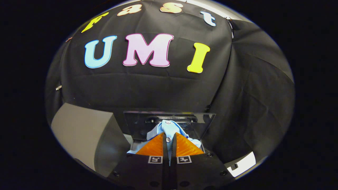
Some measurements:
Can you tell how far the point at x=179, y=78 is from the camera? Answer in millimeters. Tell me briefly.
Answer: It's roughly 689 mm from the lens.
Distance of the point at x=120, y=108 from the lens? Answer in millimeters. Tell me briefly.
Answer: It's roughly 716 mm from the lens.
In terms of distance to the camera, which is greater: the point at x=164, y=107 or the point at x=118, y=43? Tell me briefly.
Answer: Looks like the point at x=164, y=107.
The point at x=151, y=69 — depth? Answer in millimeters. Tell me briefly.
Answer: 612 mm, roughly.
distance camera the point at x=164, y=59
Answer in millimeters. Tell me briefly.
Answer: Looks like 583 mm.
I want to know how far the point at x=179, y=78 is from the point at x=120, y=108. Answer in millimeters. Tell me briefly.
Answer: That's roughly 649 mm.
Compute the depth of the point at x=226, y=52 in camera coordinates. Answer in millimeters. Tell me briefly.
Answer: The point at x=226, y=52 sits about 587 mm away.
